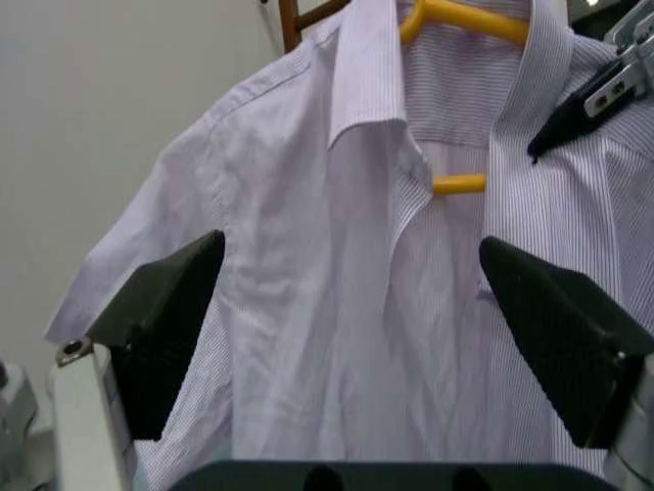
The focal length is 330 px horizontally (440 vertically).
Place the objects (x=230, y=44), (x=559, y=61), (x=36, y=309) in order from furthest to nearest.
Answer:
(x=230, y=44)
(x=36, y=309)
(x=559, y=61)

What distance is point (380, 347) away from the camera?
0.977 feet

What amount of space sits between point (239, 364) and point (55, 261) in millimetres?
375

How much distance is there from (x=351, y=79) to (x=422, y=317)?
0.530ft

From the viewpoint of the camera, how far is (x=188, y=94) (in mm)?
651

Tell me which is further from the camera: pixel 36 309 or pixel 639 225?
pixel 36 309

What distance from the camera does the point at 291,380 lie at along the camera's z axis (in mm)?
307

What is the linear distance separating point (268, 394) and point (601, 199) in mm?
288

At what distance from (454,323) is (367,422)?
10.3 cm

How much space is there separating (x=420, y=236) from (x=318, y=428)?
16.2cm

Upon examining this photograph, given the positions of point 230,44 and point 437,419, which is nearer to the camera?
point 437,419

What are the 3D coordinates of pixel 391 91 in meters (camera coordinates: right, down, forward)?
(0.042, -0.074, 0.209)

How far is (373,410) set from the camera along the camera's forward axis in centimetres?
30.2

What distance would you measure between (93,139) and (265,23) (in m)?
0.453

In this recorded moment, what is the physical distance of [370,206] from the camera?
288 mm

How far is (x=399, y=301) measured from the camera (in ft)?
0.956

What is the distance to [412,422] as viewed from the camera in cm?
29.9

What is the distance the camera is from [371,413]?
302 mm

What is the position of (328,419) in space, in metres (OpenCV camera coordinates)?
(0.004, 0.120, 0.310)

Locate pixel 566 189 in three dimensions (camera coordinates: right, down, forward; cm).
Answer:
(18.3, -3.3, 24.9)

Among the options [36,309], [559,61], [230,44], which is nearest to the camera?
[559,61]

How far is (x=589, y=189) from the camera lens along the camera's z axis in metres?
0.237

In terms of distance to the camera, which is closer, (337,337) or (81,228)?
(337,337)
